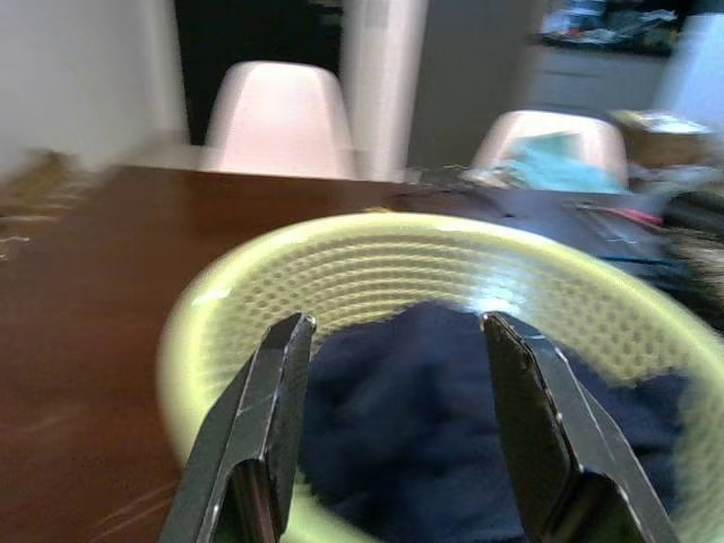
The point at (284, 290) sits 299 millimeters from the camera.
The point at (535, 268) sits 333 millimeters from the camera.
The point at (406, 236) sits 345 millimeters from the camera.
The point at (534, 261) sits 333 millimeters from the camera.
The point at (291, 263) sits 303 millimeters from the camera.
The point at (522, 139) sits 1113 millimeters from the camera.
